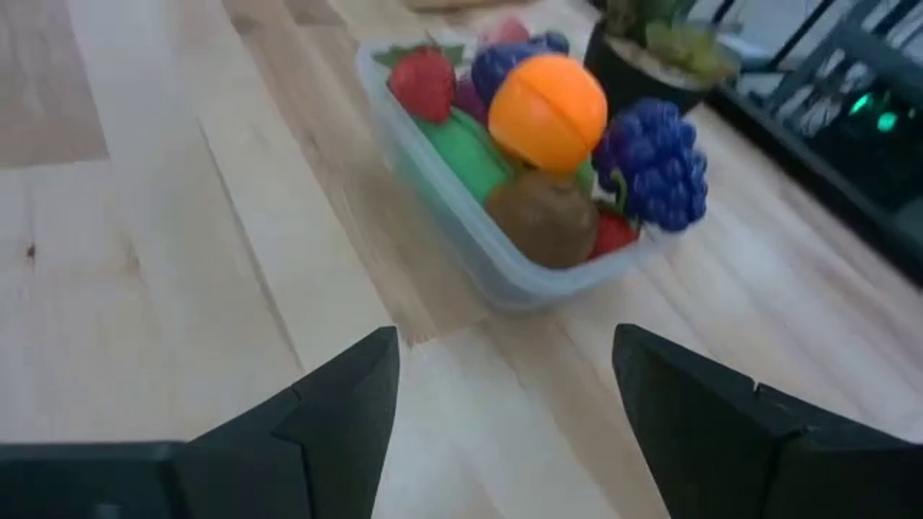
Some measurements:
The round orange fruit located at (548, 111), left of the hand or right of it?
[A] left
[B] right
[B]
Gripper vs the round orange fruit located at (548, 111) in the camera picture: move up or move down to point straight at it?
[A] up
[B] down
[A]
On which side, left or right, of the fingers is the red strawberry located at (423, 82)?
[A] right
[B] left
[B]
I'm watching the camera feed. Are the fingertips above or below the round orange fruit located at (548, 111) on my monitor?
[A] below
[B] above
[A]
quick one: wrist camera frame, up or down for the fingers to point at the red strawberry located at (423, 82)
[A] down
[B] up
[B]
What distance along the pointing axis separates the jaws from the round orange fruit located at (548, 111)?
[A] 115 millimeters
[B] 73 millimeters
[A]
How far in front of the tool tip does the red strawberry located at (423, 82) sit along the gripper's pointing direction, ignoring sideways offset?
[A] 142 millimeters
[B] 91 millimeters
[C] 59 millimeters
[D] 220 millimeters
[A]
